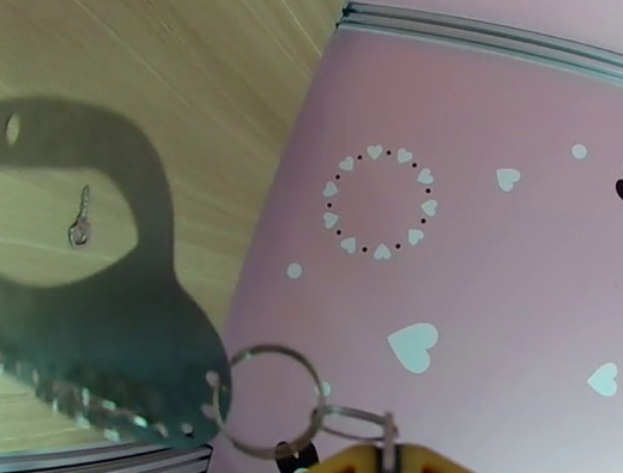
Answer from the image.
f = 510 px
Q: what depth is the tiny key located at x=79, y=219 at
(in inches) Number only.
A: 15.6
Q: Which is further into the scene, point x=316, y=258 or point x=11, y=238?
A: point x=316, y=258
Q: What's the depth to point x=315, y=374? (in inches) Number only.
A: 27.1
